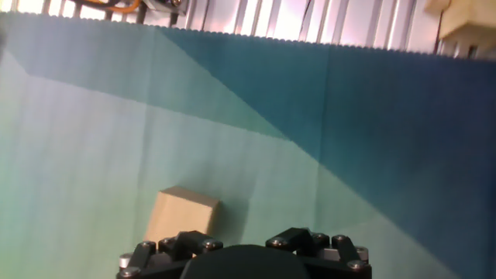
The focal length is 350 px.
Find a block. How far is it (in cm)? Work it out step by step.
Pixel: (183, 210)
Endpoints: (153, 210), (208, 229)
Apparent span = √((208 − 153)² + (229 − 210)²) = 58 px
Actual span ≈ 6.1 cm
Distance from the camera = focal length × actual span / apparent span = 350 × 6.1 / 58 = 36.8 cm
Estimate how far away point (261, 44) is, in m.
0.42
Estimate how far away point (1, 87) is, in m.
0.43
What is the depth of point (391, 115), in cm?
41.6
